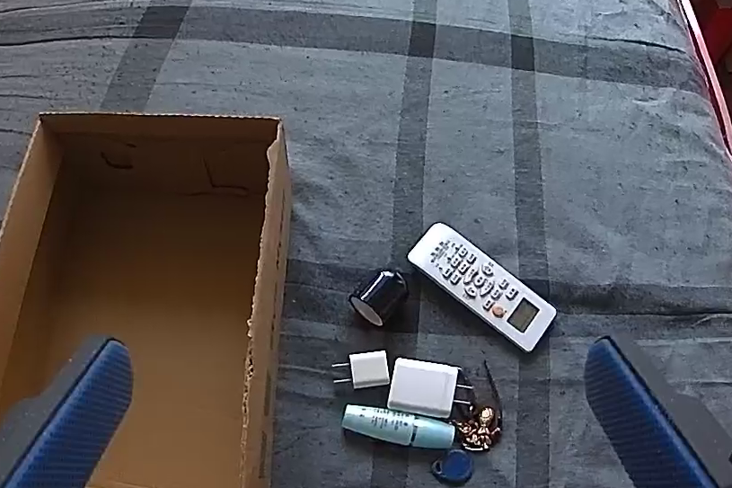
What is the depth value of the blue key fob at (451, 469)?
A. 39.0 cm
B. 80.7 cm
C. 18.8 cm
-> A. 39.0 cm
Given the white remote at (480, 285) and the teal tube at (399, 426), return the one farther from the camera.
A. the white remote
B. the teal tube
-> A. the white remote
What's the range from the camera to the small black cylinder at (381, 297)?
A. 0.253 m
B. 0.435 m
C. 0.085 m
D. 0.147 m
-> B. 0.435 m
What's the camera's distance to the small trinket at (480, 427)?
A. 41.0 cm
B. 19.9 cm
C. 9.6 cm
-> A. 41.0 cm
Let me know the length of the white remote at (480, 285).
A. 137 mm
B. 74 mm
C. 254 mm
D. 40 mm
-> A. 137 mm
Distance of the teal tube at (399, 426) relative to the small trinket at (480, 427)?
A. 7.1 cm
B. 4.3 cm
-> A. 7.1 cm
